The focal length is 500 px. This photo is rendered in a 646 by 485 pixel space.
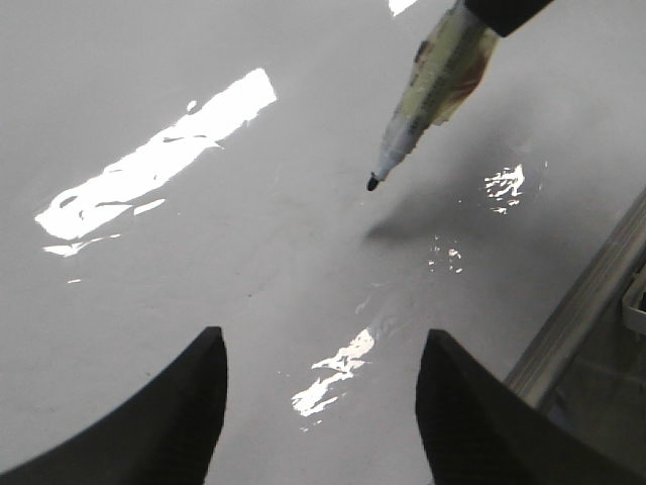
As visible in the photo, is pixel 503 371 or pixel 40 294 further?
pixel 503 371

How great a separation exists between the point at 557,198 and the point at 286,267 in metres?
0.164

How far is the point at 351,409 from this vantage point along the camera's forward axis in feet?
0.697

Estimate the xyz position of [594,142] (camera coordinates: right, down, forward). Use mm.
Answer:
(165, -48, 307)

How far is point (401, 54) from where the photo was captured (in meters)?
0.293

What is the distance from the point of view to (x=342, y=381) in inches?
8.49

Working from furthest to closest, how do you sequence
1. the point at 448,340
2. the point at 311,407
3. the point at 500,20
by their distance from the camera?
1. the point at 311,407
2. the point at 500,20
3. the point at 448,340

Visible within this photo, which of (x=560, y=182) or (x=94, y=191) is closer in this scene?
(x=94, y=191)

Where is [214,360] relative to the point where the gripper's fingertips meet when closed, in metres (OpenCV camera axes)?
(-0.022, -0.005, -0.016)

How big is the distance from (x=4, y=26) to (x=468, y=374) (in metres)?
0.254

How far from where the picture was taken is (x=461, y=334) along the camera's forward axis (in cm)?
23.9

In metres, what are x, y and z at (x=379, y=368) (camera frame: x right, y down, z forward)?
(0.025, 0.065, 0.222)

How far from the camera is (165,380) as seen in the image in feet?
0.283

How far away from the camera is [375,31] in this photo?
293mm

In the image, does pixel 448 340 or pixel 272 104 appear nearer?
pixel 448 340

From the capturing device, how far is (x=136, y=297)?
20.7cm

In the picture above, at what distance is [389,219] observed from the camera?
252 millimetres

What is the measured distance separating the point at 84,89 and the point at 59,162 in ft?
0.126

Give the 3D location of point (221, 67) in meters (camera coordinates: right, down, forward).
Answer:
(-0.052, -0.079, 0.256)

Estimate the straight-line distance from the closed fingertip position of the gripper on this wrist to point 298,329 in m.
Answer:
0.104

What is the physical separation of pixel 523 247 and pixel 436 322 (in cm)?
6.9

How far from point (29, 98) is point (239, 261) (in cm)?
11.8

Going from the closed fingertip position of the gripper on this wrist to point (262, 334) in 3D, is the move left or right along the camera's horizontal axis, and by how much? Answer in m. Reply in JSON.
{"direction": "left", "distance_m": 0.026}

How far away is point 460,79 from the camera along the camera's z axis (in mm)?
197

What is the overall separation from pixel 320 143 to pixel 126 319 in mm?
124

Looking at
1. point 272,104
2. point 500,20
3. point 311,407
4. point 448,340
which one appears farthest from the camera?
point 272,104

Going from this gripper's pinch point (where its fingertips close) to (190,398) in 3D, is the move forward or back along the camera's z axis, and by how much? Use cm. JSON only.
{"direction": "back", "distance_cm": 3.0}
